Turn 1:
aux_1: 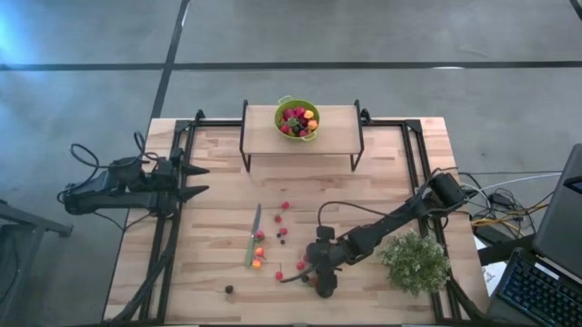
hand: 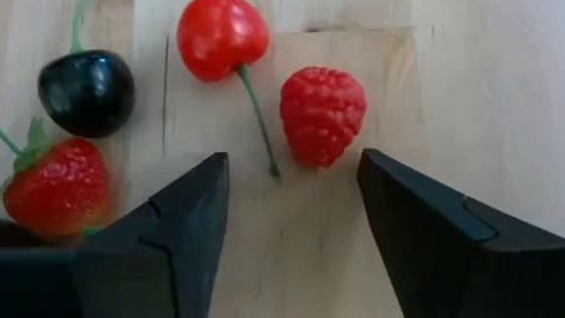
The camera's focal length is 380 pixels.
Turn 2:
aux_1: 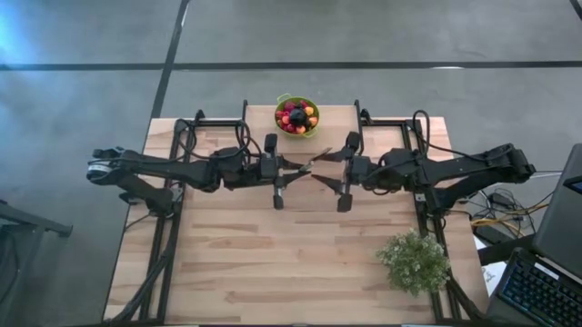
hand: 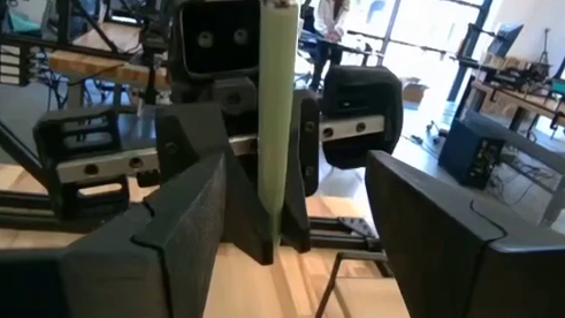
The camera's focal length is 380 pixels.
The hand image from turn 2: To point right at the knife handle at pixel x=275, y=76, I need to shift one centimetre to the left and three centimetres up.
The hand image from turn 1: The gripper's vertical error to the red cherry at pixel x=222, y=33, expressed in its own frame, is four centimetres up.
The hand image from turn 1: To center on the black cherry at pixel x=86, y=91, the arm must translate left.
